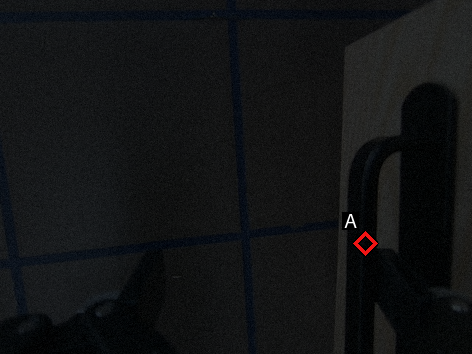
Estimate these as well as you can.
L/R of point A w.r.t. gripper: right
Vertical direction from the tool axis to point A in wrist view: up
